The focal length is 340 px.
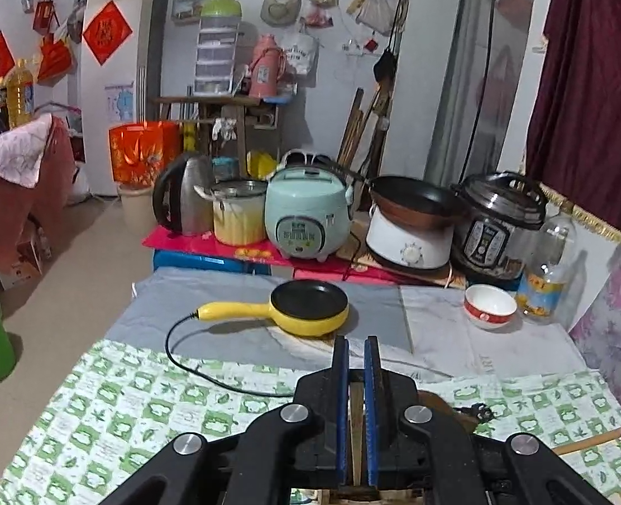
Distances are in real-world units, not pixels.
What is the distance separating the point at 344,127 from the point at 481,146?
3.171 ft

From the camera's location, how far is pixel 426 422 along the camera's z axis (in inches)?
2.72

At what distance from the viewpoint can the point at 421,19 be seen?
1.654 meters

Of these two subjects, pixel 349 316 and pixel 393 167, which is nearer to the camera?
pixel 349 316

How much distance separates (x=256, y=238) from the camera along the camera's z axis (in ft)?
3.010

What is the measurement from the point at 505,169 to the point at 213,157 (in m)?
1.538

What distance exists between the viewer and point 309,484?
62 mm

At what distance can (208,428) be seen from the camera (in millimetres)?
407

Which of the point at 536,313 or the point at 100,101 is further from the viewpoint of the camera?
the point at 100,101

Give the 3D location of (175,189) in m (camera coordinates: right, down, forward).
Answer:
(-0.378, -0.174, 0.891)

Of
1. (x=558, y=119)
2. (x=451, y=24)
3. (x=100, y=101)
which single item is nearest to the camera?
(x=558, y=119)

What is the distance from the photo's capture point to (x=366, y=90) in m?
2.090

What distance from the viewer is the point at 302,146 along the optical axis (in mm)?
2325

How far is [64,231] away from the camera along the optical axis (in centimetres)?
182.7

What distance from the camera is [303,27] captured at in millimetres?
1892

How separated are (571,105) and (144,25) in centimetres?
228.6

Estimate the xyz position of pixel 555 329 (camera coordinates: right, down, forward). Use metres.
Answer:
(0.574, 0.182, 0.646)

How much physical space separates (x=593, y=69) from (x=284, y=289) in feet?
3.174

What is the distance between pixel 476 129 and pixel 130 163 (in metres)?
2.174

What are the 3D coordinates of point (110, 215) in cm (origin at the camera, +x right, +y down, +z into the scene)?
(-135.8, -24.8, 203.4)

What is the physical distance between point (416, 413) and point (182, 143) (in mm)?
2154

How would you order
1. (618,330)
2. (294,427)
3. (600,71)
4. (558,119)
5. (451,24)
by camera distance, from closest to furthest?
(294,427)
(618,330)
(600,71)
(558,119)
(451,24)

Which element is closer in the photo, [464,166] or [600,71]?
[600,71]
